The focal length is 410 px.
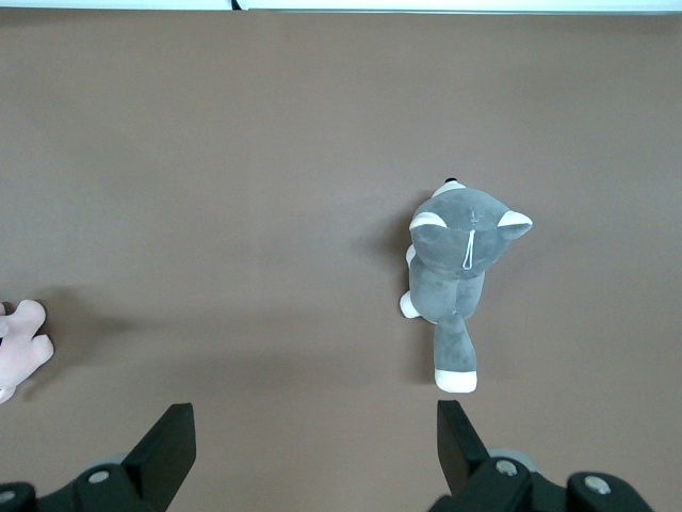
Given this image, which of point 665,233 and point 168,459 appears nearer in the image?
point 168,459

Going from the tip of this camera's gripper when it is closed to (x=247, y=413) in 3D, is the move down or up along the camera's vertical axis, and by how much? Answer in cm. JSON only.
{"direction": "down", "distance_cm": 17.4}

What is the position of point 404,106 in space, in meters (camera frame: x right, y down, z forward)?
(0.091, -0.228, 0.618)

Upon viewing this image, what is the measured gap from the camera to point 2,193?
602mm

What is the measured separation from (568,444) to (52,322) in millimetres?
803

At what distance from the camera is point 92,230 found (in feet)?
1.991

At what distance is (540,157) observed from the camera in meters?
0.625

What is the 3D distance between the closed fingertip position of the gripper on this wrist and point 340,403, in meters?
0.485

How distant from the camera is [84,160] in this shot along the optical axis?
0.605 metres

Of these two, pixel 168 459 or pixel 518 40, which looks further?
pixel 518 40

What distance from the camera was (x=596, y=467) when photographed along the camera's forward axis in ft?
2.076

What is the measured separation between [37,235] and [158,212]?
181 mm

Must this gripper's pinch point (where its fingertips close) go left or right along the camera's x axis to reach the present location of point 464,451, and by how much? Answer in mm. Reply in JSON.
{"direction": "right", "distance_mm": 44}

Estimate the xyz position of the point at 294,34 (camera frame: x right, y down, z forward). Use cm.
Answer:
(-7.3, -33.3, 61.2)

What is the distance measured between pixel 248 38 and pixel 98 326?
484 mm

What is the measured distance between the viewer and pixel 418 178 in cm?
62.0

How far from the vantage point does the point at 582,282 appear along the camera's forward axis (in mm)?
629

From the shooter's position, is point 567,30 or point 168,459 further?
point 567,30

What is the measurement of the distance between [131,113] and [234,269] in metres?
0.277

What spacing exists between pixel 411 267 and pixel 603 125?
37.7 centimetres

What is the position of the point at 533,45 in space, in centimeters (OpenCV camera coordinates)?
(28.9, -32.4, 62.3)

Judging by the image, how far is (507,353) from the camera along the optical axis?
0.627m

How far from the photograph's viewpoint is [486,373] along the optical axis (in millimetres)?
627

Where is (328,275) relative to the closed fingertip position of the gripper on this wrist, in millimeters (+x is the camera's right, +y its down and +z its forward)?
(-11, -33, 455)

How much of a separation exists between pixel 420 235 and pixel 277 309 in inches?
10.16
